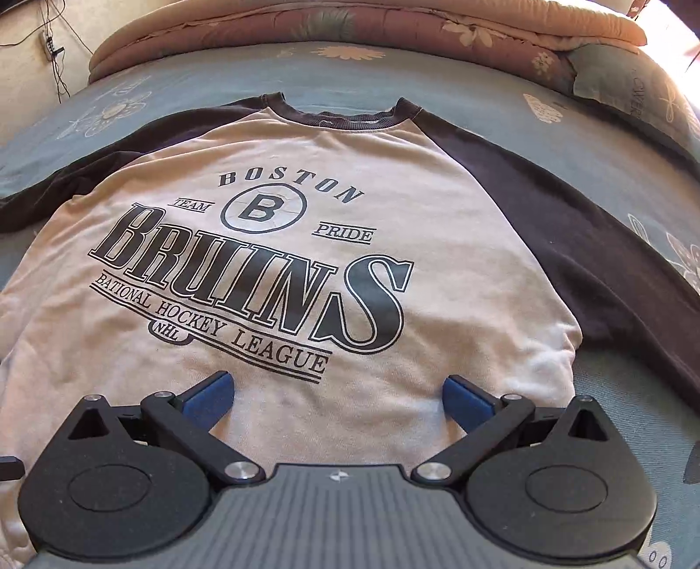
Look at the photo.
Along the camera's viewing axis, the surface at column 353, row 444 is 13 cm out.
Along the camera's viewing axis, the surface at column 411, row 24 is 54 cm out.
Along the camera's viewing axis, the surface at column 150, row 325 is 17 cm out.
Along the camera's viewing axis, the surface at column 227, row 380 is 13 cm out.
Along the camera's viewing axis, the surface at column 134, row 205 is 23 cm out.
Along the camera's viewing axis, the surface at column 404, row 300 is 17 cm out.
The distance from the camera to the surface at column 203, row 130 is 30 cm.
